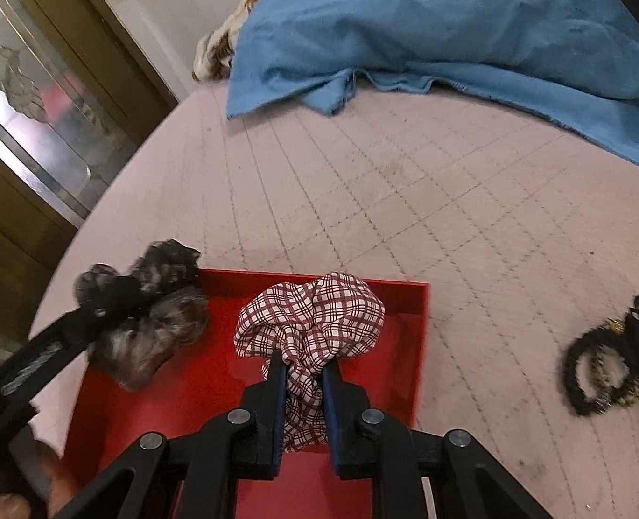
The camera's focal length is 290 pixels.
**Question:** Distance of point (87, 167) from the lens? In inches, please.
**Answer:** 25.7 in

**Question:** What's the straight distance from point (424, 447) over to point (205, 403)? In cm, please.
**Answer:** 15.0 cm

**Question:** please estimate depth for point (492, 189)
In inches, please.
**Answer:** 7.8 in

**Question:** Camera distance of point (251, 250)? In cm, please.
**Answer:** 22.9 cm

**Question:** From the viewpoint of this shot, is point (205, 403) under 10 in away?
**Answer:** yes

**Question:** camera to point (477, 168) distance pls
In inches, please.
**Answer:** 8.4 in

